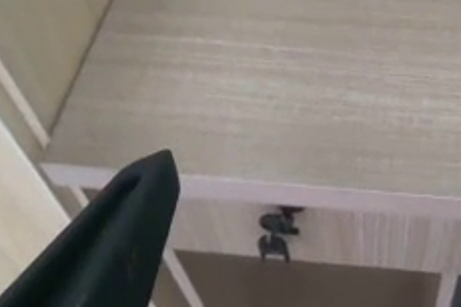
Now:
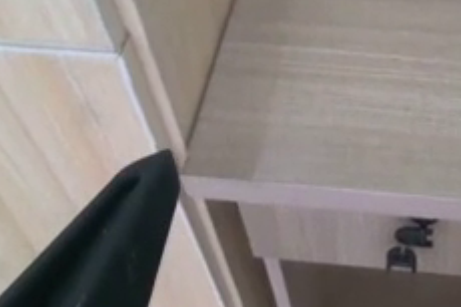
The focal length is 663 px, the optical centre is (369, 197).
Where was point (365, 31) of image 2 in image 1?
[241, 21]
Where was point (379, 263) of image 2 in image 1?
[255, 252]
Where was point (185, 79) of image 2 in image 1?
[44, 67]
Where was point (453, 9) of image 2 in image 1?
out of view
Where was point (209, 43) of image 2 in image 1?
[78, 33]
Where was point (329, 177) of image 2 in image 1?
[185, 164]
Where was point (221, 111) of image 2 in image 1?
[86, 100]
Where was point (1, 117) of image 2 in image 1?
out of view
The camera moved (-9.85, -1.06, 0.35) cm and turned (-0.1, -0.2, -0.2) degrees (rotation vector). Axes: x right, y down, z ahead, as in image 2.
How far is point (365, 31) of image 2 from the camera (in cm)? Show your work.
In image 1: (241, 21)
Lens distortion: small
With the camera's turn undone = (241, 21) rotated by (0.1, 0.2, 0.2) degrees = (244, 19)
Shift in x = 244 - 365 = -121 px
Pixels from centre = 244 - 369 = -125 px
Depth = (focal length * move right - pixels from centre * move ahead) / shift = (663 * (-9.85) - (-125) * 0.35) / (-121) = (-6530.55 - (-43.75)) / (-121) = -6486.8 / (-121) = 53.6 cm
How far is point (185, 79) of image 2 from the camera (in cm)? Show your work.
In image 1: (44, 67)
Lens distortion: small
With the camera's turn undone = (44, 67) rotated by (0.1, 0.2, 0.2) degrees = (47, 65)
Shift in x = 47 - 185 = -138 px
Pixels from centre = 47 - 369 = -322 px
Depth = (focal length * move right - pixels from centre * move ahead) / shift = (663 * (-9.85) - (-322) * 0.35) / (-138) = (-6530.55 - (-112.7)) / (-138) = -6417.85 / (-138) = 46.5 cm
